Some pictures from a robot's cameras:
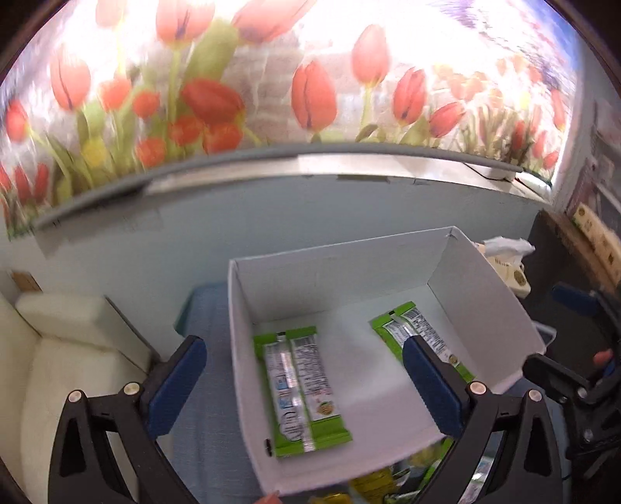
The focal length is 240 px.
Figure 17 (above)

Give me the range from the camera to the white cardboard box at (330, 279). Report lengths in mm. 279 mm
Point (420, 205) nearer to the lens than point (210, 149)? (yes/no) no
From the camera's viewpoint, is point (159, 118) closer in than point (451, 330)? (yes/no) yes
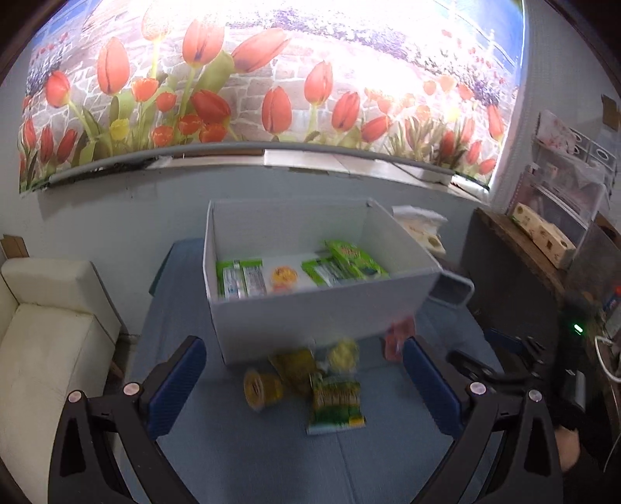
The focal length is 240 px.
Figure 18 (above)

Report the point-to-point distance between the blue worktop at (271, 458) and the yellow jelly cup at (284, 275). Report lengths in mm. 254 mm
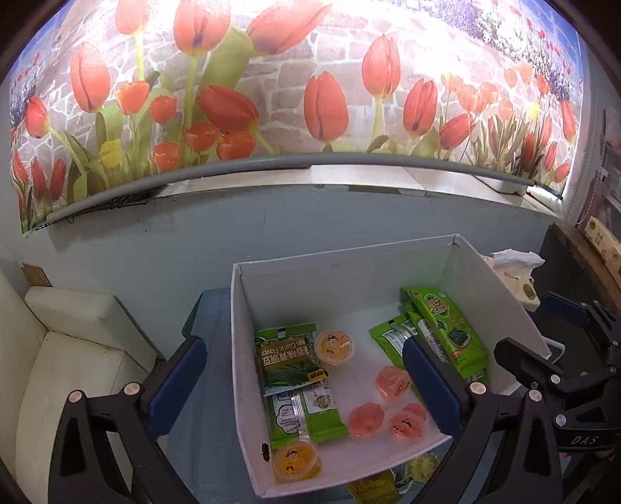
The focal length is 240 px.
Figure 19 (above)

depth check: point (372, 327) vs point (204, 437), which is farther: point (372, 327)
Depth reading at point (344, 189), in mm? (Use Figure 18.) 540 mm
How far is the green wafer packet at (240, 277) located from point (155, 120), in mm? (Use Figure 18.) 359 mm
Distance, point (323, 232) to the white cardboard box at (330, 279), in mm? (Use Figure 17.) 164 mm
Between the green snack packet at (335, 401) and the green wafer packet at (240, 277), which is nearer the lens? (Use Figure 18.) the green snack packet
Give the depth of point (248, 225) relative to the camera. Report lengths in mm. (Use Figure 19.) 400 mm
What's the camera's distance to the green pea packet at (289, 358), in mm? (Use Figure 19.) 239 mm
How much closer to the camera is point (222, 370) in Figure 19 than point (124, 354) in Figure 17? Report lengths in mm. 280 mm
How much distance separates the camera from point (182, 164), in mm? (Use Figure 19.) 286 mm
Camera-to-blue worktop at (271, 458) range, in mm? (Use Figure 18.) 187 mm
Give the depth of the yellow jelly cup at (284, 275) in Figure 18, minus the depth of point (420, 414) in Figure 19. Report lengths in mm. 157 mm
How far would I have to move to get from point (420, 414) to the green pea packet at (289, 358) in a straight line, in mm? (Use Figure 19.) 161 mm
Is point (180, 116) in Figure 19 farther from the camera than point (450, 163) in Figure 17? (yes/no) no
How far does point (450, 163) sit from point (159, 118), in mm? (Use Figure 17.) 577 mm
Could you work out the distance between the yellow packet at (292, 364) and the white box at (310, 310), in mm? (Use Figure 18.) 70 mm
